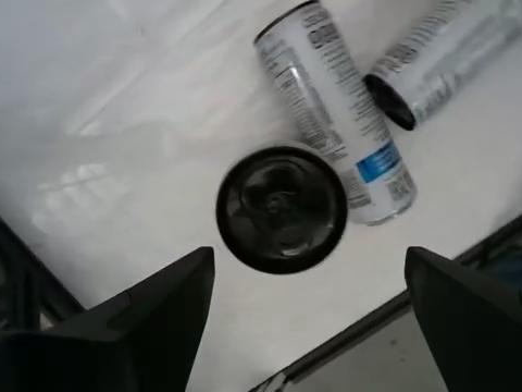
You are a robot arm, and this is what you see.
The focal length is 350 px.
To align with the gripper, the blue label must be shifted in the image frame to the left.
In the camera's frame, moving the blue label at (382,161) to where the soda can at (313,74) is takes 5 cm left, 5 cm up and 1 cm back.
